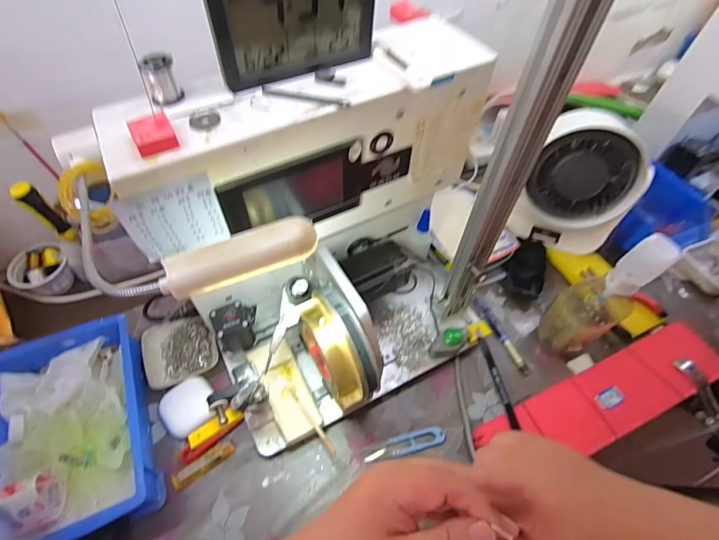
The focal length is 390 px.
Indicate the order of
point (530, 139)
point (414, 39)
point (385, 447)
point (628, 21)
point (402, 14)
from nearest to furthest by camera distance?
point (530, 139)
point (414, 39)
point (402, 14)
point (385, 447)
point (628, 21)

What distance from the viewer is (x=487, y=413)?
521 mm

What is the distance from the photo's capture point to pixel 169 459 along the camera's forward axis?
47.7cm

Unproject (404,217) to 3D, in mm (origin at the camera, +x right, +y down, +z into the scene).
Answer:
(63, -76, 567)

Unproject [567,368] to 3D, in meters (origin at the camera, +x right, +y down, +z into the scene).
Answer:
(0.286, 0.136, 0.562)

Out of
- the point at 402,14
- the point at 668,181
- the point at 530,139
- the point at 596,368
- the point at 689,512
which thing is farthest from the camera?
the point at 668,181

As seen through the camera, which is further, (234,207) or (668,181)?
(668,181)

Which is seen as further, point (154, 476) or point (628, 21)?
point (628, 21)

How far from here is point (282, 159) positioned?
327mm

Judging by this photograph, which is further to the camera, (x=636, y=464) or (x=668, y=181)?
(x=668, y=181)

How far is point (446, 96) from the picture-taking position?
369 millimetres

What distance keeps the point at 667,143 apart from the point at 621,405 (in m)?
0.45

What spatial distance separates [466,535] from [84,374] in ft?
1.62

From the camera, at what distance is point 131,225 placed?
11.50 inches

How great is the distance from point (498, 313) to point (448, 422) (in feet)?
0.62

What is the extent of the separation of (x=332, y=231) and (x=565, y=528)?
30.3 cm

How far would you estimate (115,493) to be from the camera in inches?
17.43

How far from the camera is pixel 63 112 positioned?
488 millimetres

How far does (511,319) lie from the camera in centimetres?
59.9

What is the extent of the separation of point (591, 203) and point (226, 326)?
55.6 centimetres

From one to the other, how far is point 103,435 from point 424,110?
20.75 inches

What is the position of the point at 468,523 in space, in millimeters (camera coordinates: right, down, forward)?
(63, 149, 235)

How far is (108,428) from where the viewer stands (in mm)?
466
